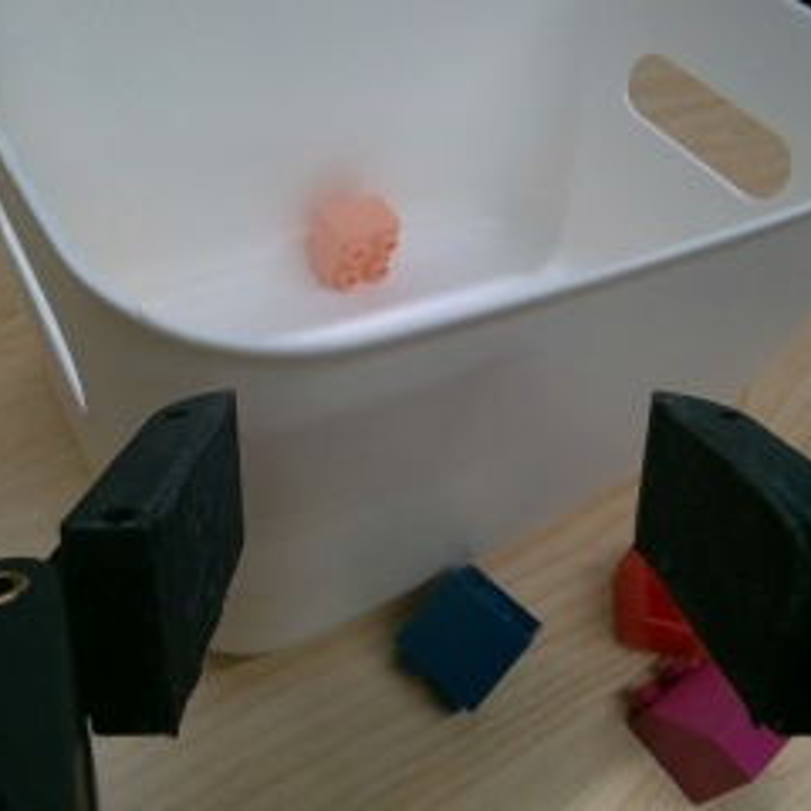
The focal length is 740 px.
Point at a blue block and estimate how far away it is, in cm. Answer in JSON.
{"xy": [464, 640], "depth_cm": 21.7}
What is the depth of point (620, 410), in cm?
20.5
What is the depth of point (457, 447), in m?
0.163
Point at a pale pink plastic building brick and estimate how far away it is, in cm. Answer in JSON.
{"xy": [353, 241], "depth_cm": 31.0}
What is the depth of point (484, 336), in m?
0.128
